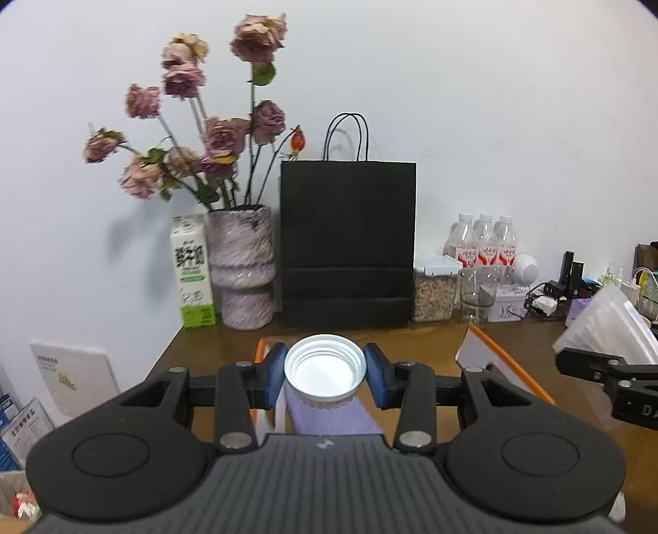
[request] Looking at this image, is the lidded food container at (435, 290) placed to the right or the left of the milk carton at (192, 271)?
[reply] Right.
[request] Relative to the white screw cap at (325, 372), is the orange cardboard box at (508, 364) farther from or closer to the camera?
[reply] Farther.
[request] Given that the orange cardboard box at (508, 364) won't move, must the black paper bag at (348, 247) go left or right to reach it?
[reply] Right.
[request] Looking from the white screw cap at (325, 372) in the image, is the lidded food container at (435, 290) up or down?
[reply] Up.
